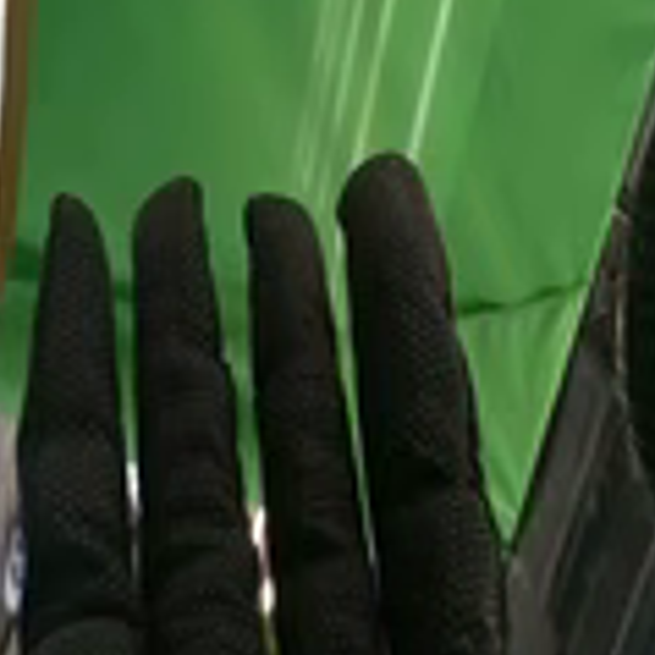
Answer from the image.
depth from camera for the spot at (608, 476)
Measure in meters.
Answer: ~2.113 meters
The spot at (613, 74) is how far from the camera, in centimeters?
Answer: ~123.2 centimeters
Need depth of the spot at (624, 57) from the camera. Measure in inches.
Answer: ~48.3 inches
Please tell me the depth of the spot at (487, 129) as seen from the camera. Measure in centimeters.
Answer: ~126.8 centimeters
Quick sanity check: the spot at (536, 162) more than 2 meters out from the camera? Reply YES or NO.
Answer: NO
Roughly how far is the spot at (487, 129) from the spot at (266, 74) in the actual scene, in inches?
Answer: ~17.1 inches
